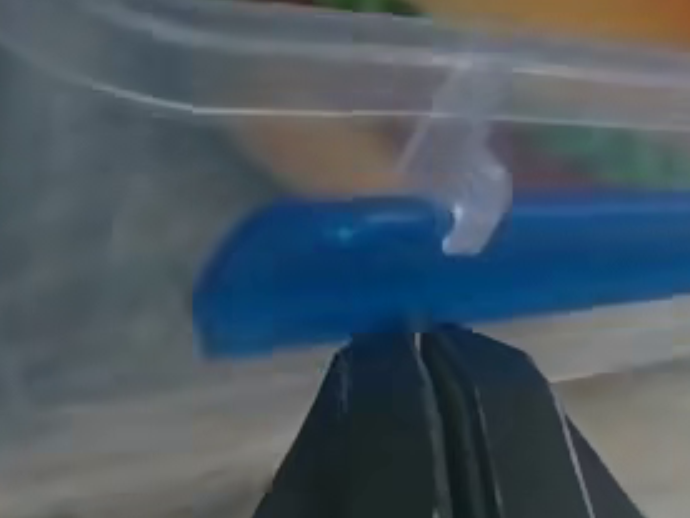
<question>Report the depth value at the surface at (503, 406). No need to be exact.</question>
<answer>7 centimetres</answer>
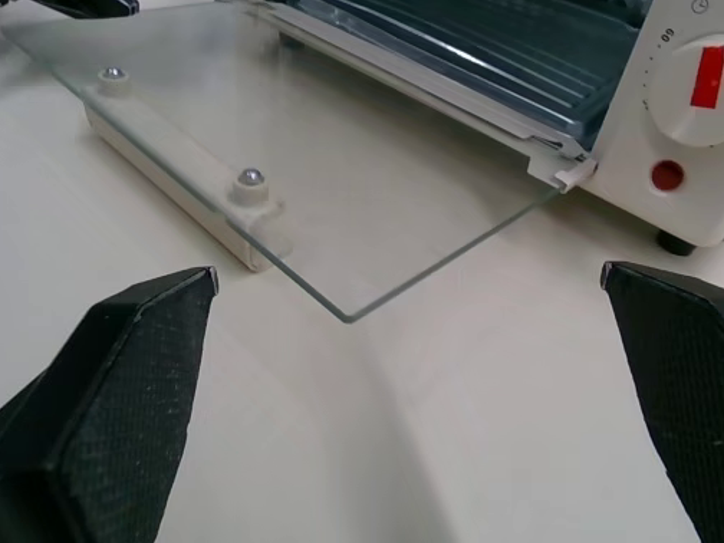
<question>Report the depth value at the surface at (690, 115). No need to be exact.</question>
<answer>20 centimetres</answer>
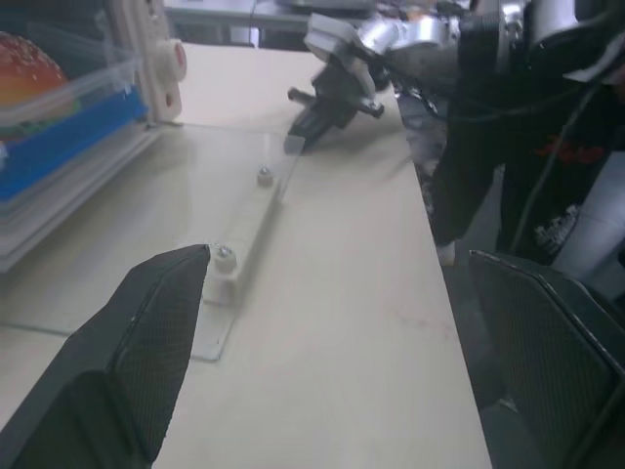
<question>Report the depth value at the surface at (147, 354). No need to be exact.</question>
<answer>7 centimetres</answer>
